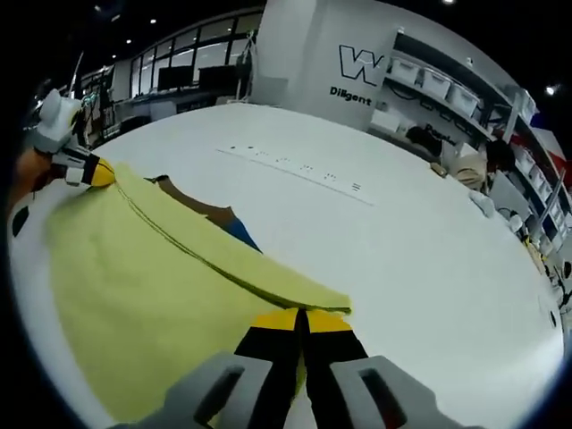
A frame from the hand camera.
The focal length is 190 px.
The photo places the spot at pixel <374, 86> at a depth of 1669 mm.
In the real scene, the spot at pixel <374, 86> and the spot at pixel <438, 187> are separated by 2053 mm, point to point.
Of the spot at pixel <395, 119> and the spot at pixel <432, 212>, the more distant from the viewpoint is the spot at pixel <395, 119>.
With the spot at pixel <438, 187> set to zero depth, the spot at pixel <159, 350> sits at -350 mm.
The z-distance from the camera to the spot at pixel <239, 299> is 113 mm.
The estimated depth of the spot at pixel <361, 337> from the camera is 114 mm.
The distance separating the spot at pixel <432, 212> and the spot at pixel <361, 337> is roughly 290 mm.
